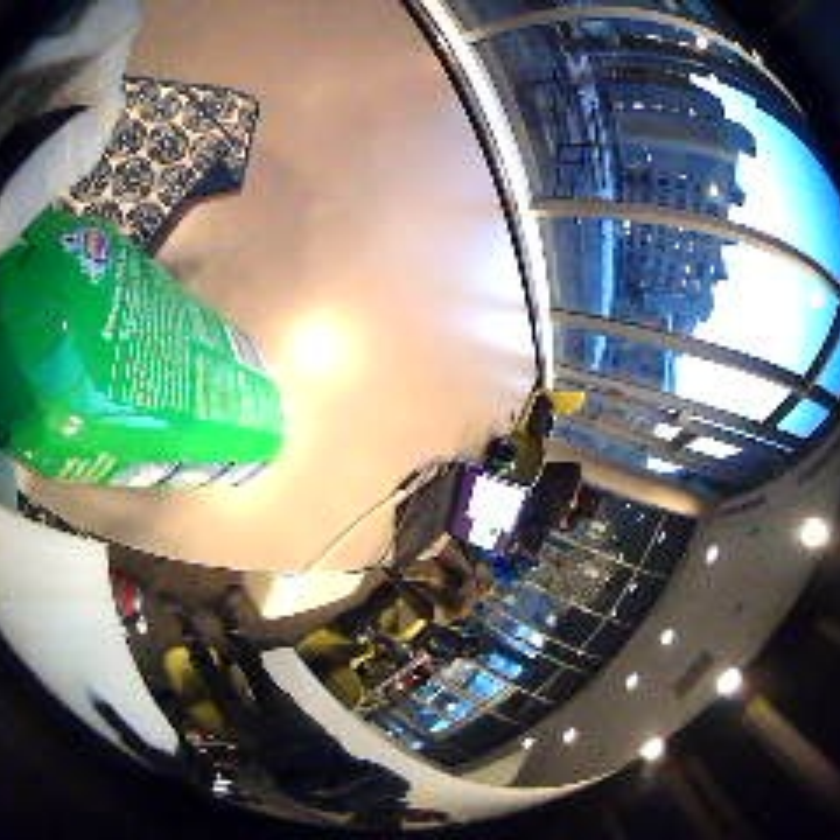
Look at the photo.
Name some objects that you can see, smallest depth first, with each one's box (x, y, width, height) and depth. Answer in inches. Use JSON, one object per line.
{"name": "computer monitor", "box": [448, 466, 80, 87], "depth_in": 26.8}
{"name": "yellow chair", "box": [550, 388, 38, 28], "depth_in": 81.5}

